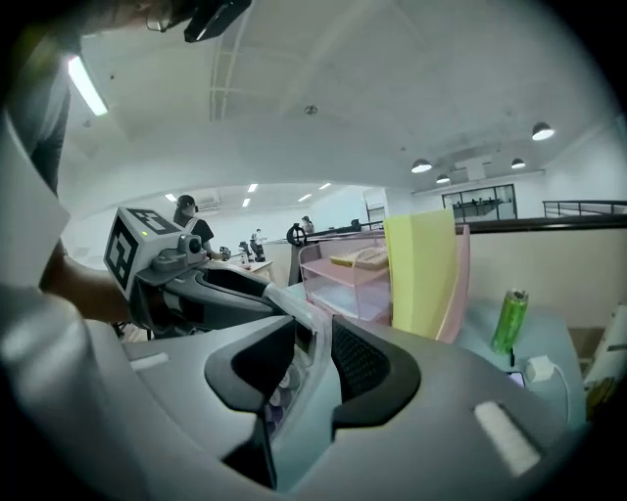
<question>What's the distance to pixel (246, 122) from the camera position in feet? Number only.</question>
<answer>7.1</answer>
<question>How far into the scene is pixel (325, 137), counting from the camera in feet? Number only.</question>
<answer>9.8</answer>
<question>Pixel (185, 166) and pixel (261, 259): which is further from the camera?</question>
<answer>pixel (261, 259)</answer>
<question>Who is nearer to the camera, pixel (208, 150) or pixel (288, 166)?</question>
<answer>pixel (208, 150)</answer>
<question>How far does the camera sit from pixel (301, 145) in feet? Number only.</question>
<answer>9.3</answer>
